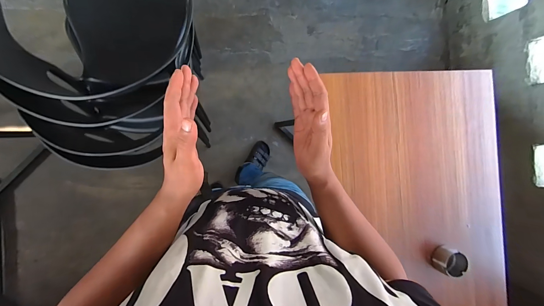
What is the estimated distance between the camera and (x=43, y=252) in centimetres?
130.8

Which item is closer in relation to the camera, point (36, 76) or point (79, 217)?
point (36, 76)

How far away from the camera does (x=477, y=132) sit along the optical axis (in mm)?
835

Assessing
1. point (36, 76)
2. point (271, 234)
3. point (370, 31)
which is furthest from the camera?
point (370, 31)

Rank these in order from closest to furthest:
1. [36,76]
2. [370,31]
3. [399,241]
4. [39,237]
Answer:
[36,76] < [399,241] < [39,237] < [370,31]

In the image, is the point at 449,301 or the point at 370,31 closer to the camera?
the point at 449,301

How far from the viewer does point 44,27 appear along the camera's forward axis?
1.301m

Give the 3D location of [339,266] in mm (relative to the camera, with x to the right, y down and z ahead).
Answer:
(69, 116, 261)

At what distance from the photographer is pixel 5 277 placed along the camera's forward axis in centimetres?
128.4

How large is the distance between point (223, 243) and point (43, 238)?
5.073ft

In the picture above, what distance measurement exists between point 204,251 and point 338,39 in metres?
1.585

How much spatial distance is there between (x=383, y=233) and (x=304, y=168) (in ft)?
1.793

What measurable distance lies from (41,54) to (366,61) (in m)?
1.780

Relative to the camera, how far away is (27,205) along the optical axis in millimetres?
1290

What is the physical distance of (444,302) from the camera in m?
0.822

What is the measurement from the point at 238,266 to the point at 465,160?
884 millimetres

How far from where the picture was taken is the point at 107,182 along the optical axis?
1365mm

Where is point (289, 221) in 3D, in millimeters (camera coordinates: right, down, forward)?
(23, 93, 346)

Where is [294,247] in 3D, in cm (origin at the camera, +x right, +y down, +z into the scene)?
(2.6, 10.9, 29.4)

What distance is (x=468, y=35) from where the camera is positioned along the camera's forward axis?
5.182 feet

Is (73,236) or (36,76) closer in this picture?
(36,76)

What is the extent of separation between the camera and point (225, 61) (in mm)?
1406

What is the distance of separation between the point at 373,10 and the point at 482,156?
1.153 metres
